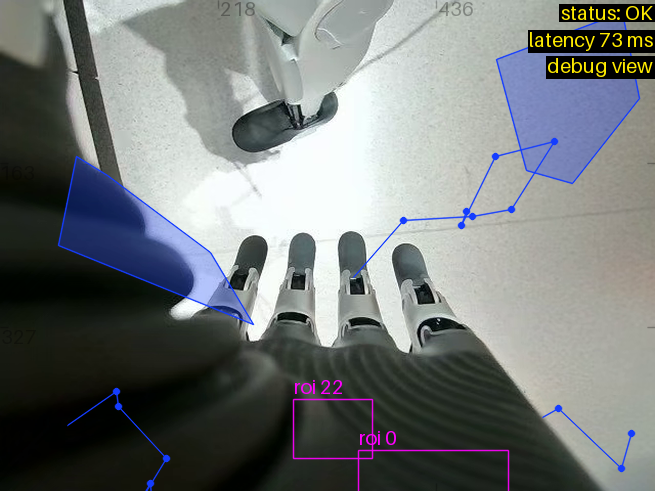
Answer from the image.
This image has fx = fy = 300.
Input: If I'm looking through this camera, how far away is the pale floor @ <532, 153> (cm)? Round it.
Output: Approx. 51 centimetres
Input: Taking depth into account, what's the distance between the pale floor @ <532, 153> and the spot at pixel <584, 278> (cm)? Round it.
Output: Approx. 27 centimetres
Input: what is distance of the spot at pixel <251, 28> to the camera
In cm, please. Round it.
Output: Approx. 46 centimetres
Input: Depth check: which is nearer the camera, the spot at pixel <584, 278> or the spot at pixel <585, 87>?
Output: The spot at pixel <585, 87>
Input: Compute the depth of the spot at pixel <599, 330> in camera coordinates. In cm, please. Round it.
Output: Approx. 60 centimetres
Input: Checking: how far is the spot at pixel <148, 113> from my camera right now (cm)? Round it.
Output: Approx. 49 centimetres
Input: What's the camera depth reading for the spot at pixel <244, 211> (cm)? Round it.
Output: Approx. 54 centimetres
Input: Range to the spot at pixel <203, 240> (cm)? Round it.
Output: Approx. 56 centimetres
